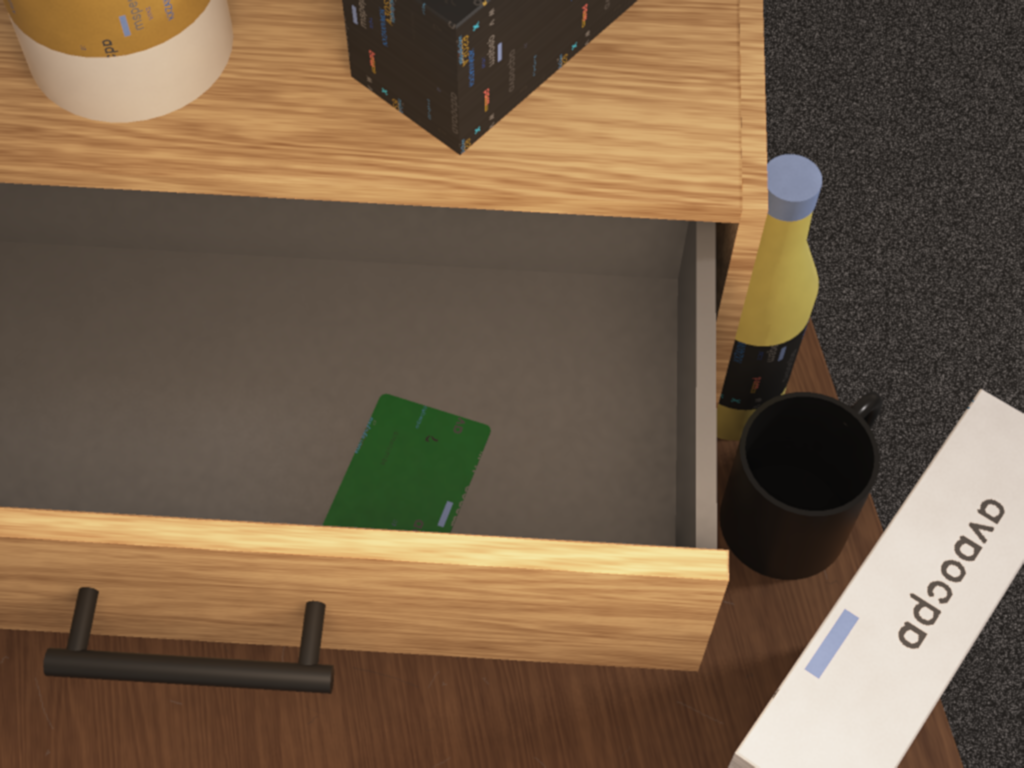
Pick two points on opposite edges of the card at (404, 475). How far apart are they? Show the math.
True size ≈ 5.3 cm
Opposite edges: (354, 455), (463, 498)
Size in pixels = √((463 − 354)² + (498 − 455)²) = 117 px
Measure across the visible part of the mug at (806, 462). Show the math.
True size ≈ 11.5 cm
Opposite edges: (773, 577), (826, 396)
Size in pixels = √((826 − 773)² + (577 − 396)²) = 189 px
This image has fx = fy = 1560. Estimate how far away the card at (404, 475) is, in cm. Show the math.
Depth = focal length × true size / size in pixels = 1560 × 5.3 / 117 = 70.7 cm
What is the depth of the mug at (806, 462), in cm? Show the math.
Depth = focal length × true size / size in pixels = 1560 × 11.5 / 189 = 94.9 cm
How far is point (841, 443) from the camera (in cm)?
91.3
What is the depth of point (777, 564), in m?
0.913
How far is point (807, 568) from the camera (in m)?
0.918
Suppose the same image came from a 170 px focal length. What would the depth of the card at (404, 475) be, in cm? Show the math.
Depth = focal length × true size / size in pixels = 170 × 5.3 / 117 = 7.7 cm
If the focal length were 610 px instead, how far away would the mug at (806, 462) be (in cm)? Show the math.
Depth = focal length × true size / size in pixels = 610 × 11.5 / 189 = 37.1 cm
